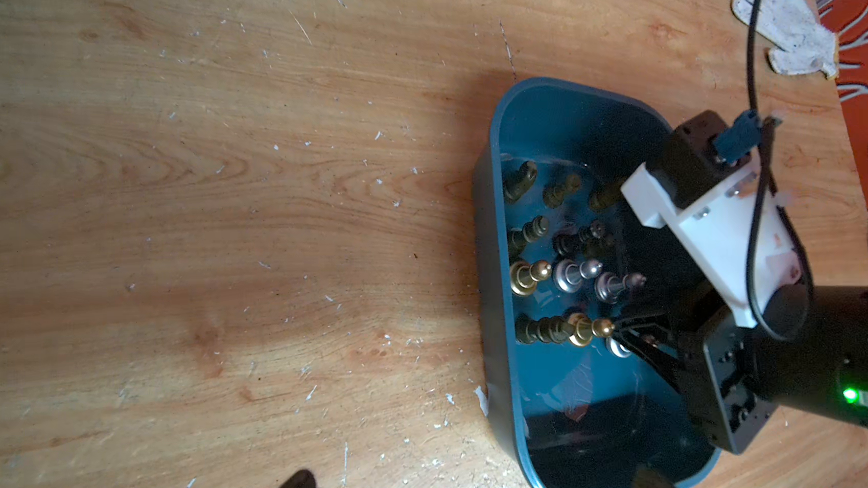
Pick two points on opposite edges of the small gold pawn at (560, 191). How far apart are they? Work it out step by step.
True size ≈ 3.1 cm
Endpoints: (544, 200), (581, 182)
Apparent size = √((581 − 544)² + (200 − 182)²) = 41 px
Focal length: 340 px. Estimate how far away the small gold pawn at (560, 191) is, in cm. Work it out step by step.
Distance from the camera = focal length × true size ÷ apparent size = 340 × 3.1 ÷ 41 = 25.7 cm
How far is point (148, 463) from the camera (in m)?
0.17
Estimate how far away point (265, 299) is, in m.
0.20
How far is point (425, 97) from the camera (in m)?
0.26
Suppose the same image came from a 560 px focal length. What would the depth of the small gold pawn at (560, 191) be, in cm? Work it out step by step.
Distance from the camera = focal length × true size ÷ apparent size = 560 × 3.1 ÷ 41 = 42.3 cm
